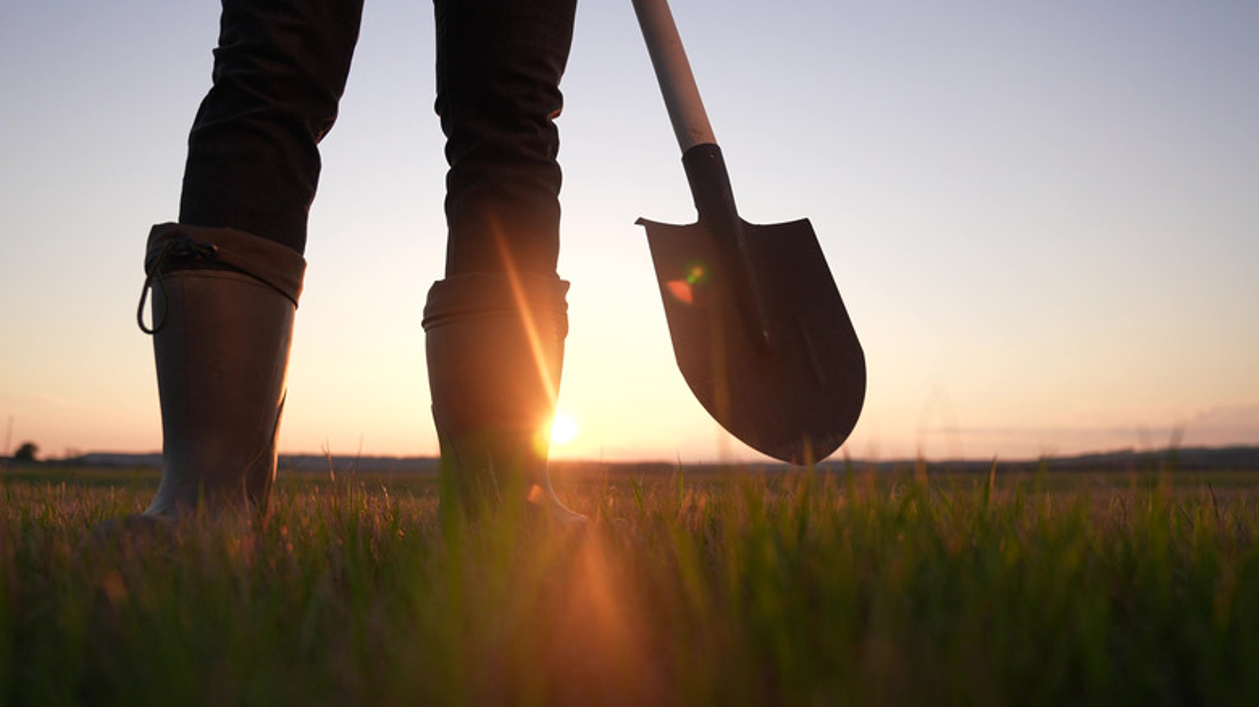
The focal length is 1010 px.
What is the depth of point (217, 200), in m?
0.967
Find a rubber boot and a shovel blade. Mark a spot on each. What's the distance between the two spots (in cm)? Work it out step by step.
Rubber boot: at (218, 363), depth ≈ 95.4 cm
Shovel blade: at (746, 368), depth ≈ 121.0 cm
Gap across the image ≈ 52.7 cm
Depth gap = 121.0 − 95.4 = 25.6 cm
Total distance = √(gap across the image² + depth gap²) = √(52.7² + 25.6²) = 58.6 cm
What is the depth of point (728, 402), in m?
1.182
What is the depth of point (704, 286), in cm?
125.1
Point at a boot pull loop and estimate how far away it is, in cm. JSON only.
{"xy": [157, 275], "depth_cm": 95.2}
